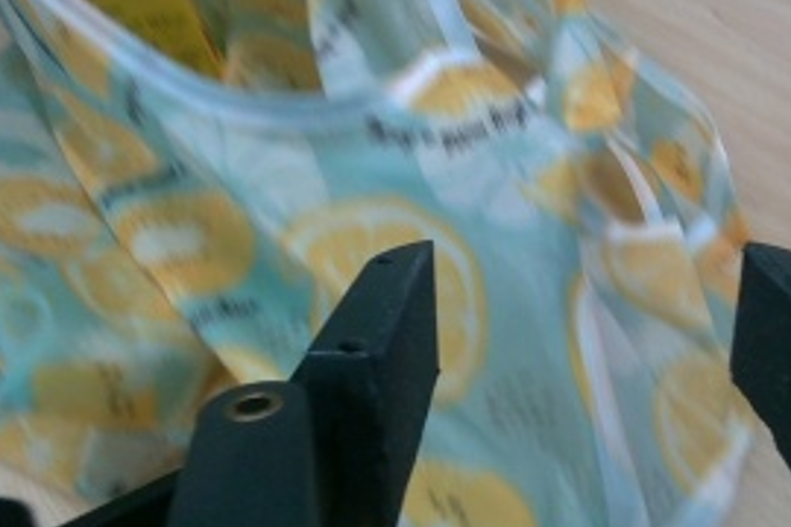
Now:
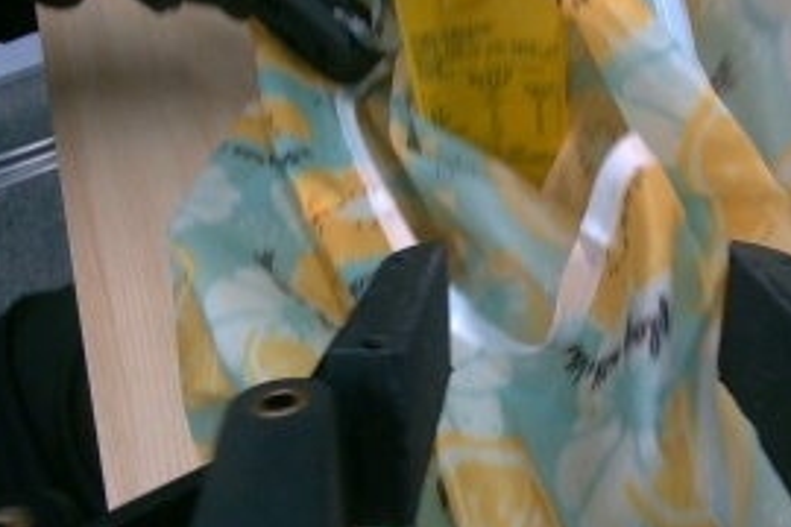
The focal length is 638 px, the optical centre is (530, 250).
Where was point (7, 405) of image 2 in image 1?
out of view
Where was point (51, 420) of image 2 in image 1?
out of view
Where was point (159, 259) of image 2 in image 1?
out of view
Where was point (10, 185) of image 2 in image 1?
out of view
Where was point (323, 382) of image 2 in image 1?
on the gripper
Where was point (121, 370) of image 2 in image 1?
out of view
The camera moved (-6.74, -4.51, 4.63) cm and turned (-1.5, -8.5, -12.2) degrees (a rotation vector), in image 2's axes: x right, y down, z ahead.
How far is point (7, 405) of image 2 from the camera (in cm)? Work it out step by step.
Match in image 1: out of view, so can't triangulate
Depth by eye ≈ 24.0 cm
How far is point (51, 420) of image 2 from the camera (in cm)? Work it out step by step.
Match in image 1: out of view, so can't triangulate
Depth by eye ≈ 23.6 cm
